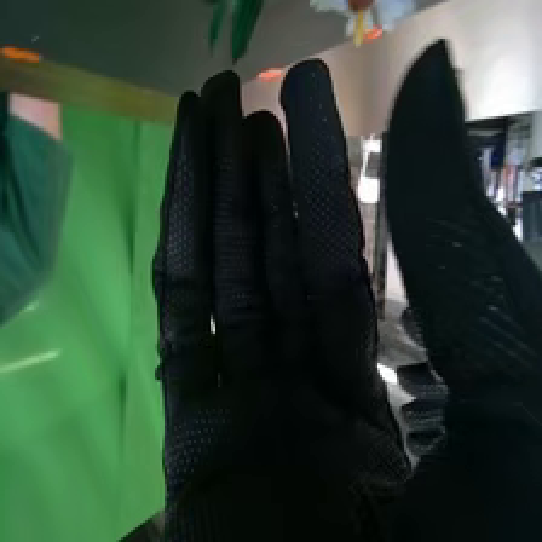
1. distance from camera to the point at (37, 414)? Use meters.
1.073 m.
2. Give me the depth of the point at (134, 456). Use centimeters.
136.1 cm.
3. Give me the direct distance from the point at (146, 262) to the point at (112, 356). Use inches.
11.2 in.
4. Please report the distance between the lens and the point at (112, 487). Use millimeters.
1311 mm.
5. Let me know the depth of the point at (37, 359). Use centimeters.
105.8 cm.
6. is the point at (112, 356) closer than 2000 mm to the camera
Yes.
